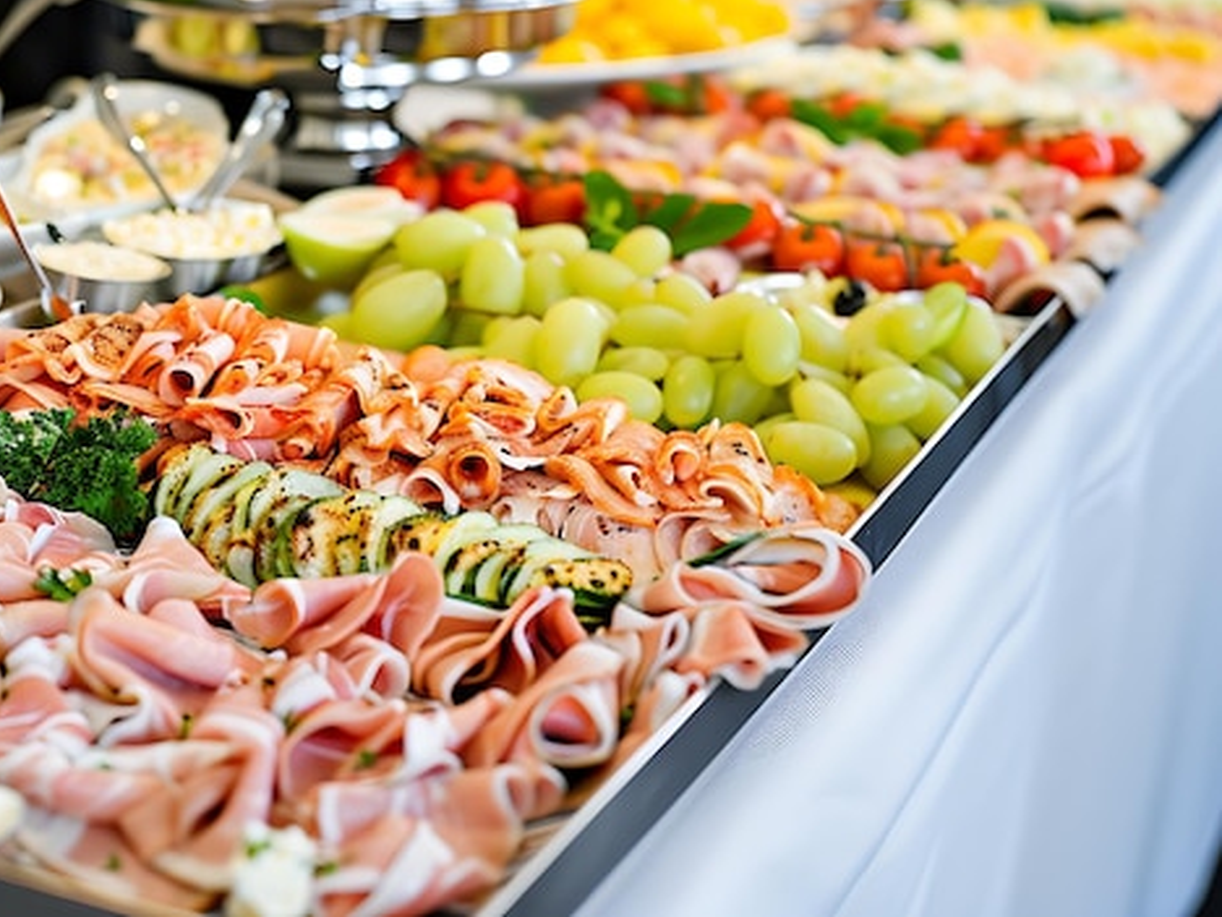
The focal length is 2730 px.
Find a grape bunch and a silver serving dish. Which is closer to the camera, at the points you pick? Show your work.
Grape bunch: at (688, 335), depth: about 125.6 cm
Silver serving dish: at (356, 53), depth: about 153.0 cm
Comparison: 125.6 < 153.0
Closer: grape bunch
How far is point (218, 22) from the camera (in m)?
1.53
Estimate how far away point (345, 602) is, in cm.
98.6
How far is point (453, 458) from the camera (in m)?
1.09
